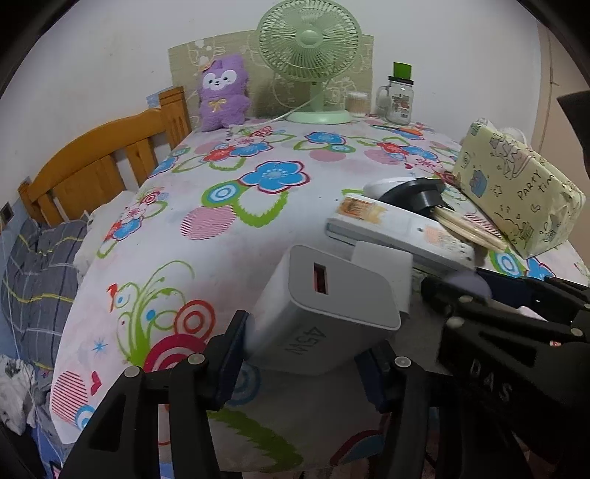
Query: How much farther from the viewer is the spot at (393, 203) than the spot at (259, 419)? (Unit: mm) Roughly is fine. Leave out the unit.
Result: 89
Query: ok so the white charger seen at (325, 313) and the spot at (469, 154), which one is further away from the camera in this shot
Result: spot at (469, 154)
Query: What's the depth to the spot at (200, 192)? (Unit: mm) Roughly is fine. Leave out the unit.
Result: 244
Query: Camera distance of the spot at (279, 248)? (Unit: mm) Roughly is fine. Leave out the unit.
Result: 173
Query: Give the 3D distance separating the spot at (259, 419) and the white charger seen at (325, 313). (Unit: mm) Roughly is fine. Leave out the unit.
Result: 74
